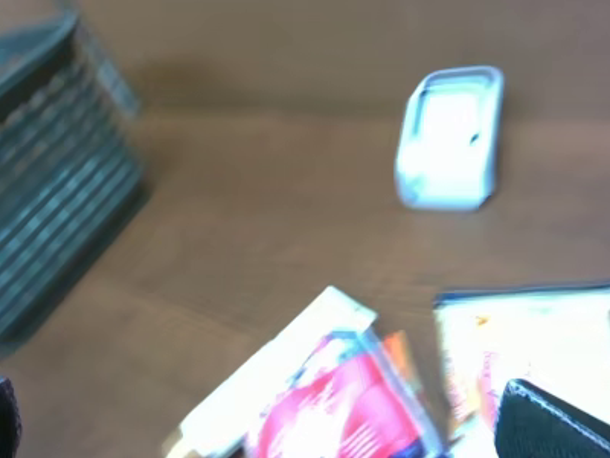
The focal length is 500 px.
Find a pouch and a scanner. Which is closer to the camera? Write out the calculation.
Pouch: pixel (343, 408), depth ≈ 34.5 cm
Scanner: pixel (452, 138), depth ≈ 51.7 cm
Comparison: 34.5 < 51.7
Closer to the camera: pouch
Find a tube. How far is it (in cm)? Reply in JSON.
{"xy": [275, 371], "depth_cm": 44.2}
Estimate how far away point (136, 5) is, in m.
0.843
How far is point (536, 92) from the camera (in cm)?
57.0
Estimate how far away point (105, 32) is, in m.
0.947
